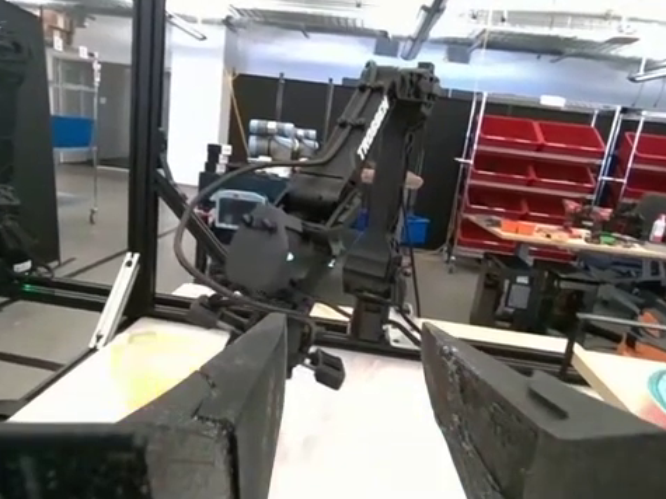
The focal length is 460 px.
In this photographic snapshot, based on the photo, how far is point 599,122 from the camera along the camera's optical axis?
12.678 feet

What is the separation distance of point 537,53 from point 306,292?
4.915 meters

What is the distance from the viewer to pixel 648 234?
10.333ft

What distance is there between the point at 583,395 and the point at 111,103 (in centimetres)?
512.2

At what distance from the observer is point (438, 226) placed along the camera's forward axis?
4.122m

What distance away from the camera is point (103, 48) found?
4325mm

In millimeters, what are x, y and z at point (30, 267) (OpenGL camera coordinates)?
(-527, -30, -751)

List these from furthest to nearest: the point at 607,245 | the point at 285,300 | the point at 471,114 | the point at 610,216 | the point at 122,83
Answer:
the point at 122,83 > the point at 471,114 > the point at 610,216 > the point at 607,245 > the point at 285,300

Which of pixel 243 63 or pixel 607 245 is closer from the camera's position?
pixel 607 245

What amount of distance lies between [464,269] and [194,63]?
3.381 metres

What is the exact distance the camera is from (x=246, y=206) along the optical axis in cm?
270.8

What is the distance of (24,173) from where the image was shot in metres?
2.715

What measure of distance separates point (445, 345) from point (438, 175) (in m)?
4.089

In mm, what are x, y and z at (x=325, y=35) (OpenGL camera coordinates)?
(-79, 2187, -4649)

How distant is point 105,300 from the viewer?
0.701m

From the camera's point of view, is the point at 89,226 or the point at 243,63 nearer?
the point at 89,226

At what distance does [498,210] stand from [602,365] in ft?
11.506

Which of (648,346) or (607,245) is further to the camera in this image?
(607,245)

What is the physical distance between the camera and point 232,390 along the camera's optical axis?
0.067 metres

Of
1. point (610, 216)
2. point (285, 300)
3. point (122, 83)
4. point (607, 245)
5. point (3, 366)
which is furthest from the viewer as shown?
point (122, 83)

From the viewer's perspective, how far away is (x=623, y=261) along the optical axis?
317.7 centimetres

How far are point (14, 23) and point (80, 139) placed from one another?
62.14 inches

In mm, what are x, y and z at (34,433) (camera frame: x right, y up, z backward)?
(-24, -15, -35)
